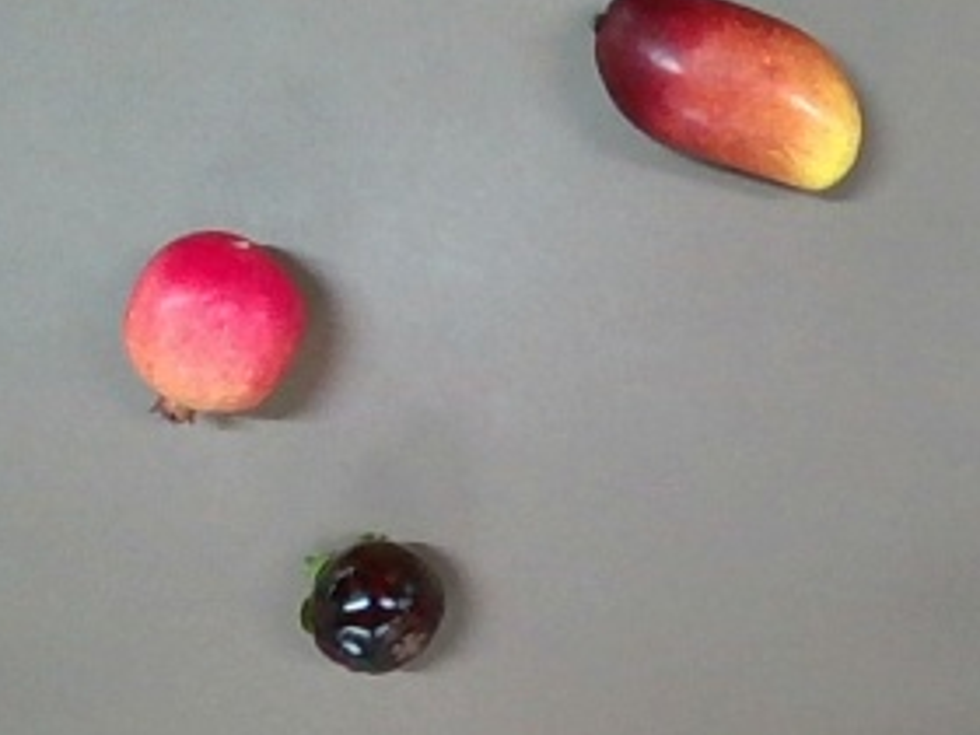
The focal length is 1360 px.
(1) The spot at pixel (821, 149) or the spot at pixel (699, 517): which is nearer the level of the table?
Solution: spot at pixel (699, 517)
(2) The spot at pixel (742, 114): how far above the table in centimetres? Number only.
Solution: 5.1
